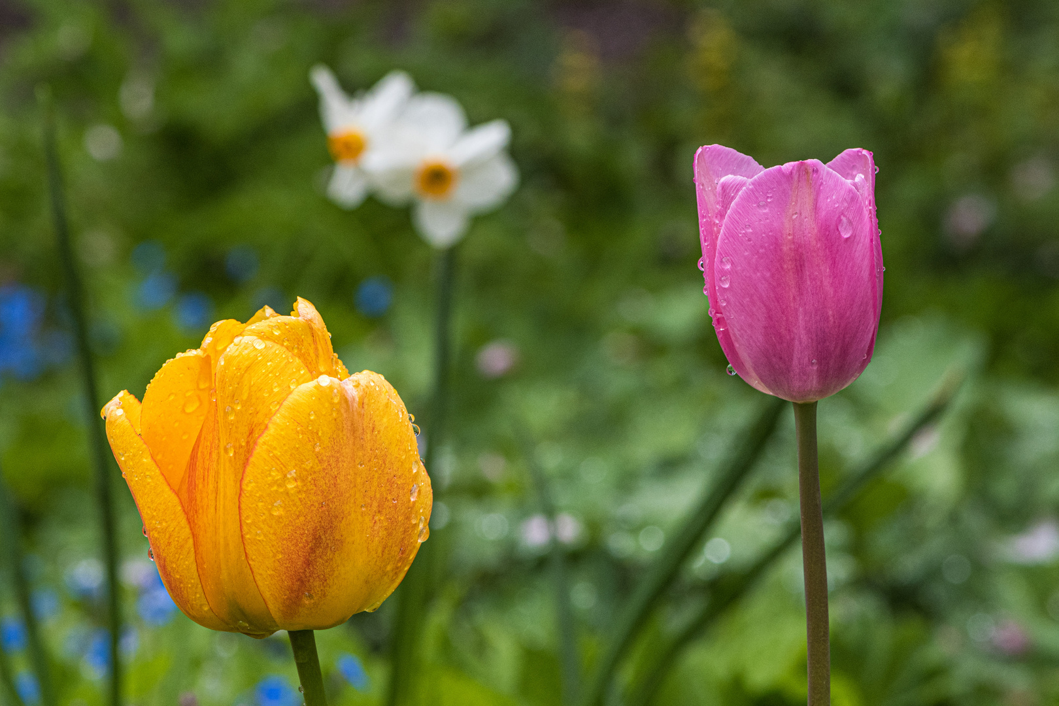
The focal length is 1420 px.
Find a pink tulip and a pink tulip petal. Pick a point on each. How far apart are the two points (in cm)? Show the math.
Pink tulip: at (792, 268), depth ≈ 29.2 cm
Pink tulip petal: at (712, 225), depth ≈ 30.2 cm
Difference in the image plane ≈ 1.8 cm
Depth difference = 30.2 - 29.2 = 1.0 cm
Straight-line distance = sqrt(difference in the image plane^2 + depth difference^2) = sqrt(1.8^2 + 1.0^2) = 2.1 cm
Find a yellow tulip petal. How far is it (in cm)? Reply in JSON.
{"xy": [223, 471], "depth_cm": 28.6}
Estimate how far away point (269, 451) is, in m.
0.279
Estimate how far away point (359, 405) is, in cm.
28.0
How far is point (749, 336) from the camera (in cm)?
29.6
